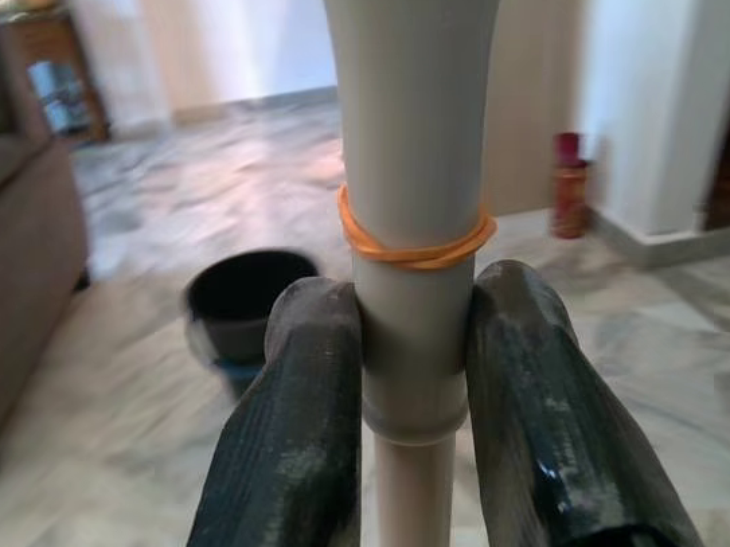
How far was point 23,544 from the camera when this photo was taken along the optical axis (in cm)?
101.5

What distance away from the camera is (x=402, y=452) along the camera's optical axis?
10.9 centimetres

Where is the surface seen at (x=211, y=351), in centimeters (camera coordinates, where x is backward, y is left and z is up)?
(-108.7, 30.2, -15.4)

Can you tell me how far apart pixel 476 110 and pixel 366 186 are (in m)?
0.018

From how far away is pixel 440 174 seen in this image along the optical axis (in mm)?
74

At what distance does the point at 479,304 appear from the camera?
9.1 cm

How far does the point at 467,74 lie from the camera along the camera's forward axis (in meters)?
0.069

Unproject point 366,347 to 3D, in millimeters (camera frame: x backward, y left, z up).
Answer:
(-92, 0, -12)

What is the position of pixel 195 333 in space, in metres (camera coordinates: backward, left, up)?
(-1.096, 0.337, -0.120)

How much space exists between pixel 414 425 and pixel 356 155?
0.051m

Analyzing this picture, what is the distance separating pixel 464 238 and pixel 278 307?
0.040 m

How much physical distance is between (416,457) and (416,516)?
19mm

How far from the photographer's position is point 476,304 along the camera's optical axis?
92mm

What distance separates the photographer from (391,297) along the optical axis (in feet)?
0.275

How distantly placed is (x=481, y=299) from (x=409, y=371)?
17 mm

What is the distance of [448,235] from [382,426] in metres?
0.042

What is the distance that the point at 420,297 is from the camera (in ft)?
0.275

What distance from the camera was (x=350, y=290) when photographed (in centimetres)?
9.4
